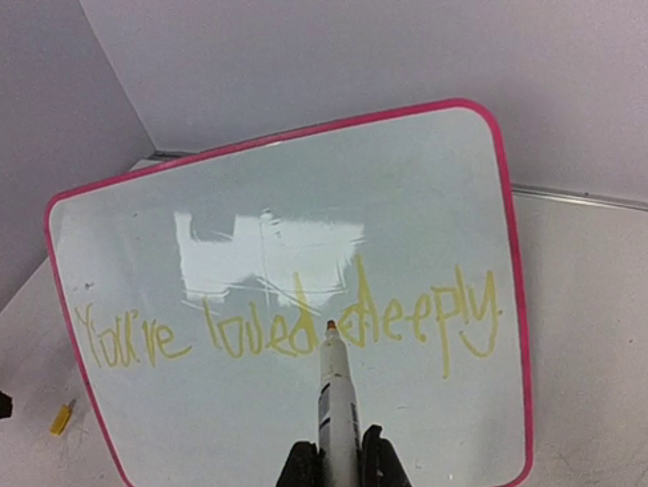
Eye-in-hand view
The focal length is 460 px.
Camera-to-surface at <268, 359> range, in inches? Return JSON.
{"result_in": 12.0}
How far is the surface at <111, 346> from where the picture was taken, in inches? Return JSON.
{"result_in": 13.1}
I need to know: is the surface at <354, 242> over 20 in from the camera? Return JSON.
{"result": false}
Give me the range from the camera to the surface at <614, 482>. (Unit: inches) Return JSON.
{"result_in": 11.0}
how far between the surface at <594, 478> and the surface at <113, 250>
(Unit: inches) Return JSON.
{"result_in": 16.2}
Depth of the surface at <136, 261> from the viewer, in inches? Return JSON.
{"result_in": 12.4}
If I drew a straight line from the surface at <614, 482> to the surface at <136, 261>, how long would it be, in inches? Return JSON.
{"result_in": 16.0}
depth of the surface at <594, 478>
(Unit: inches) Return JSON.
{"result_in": 11.3}
